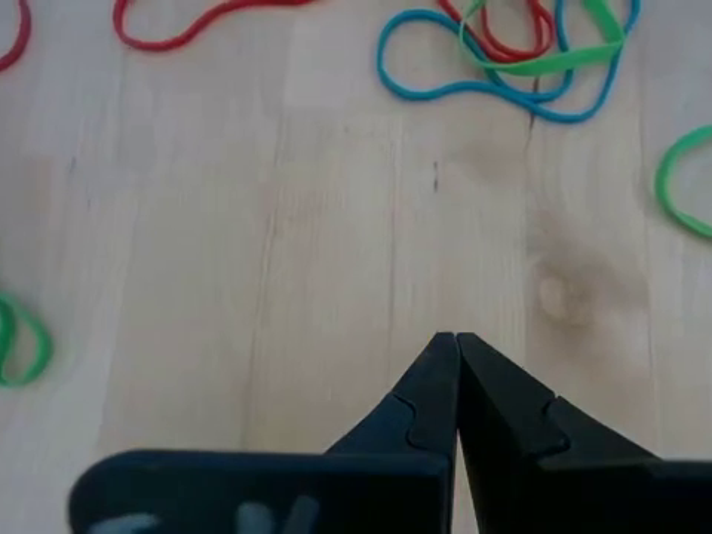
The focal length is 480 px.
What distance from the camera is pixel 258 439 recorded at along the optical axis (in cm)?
16.1

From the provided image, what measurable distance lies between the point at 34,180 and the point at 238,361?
0.100m

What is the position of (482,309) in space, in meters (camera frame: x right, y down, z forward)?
(0.045, 0.015, 0.167)

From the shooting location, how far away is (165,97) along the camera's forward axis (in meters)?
0.188

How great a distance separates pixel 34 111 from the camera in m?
0.188

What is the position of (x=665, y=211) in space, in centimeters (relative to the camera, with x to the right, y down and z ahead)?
(11.7, -2.1, 17.2)

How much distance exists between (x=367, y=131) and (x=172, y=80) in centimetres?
7.7

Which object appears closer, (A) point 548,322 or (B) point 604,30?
(A) point 548,322

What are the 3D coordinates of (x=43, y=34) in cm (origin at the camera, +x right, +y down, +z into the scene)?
(-12.0, -9.0, 19.5)

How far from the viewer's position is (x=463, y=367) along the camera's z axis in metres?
0.086

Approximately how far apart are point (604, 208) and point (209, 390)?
0.512 feet

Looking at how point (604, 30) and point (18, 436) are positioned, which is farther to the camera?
point (604, 30)

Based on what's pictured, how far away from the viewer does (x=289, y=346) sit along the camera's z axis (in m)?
0.167

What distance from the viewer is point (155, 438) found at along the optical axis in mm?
162

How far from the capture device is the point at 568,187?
0.576 ft

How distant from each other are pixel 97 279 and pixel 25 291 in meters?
0.024

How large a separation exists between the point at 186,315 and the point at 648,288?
0.165m

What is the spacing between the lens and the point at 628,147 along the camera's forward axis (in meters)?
0.178

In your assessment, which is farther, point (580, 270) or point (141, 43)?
point (141, 43)

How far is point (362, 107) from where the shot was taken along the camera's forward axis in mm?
185

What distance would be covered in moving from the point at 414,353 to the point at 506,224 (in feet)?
0.191
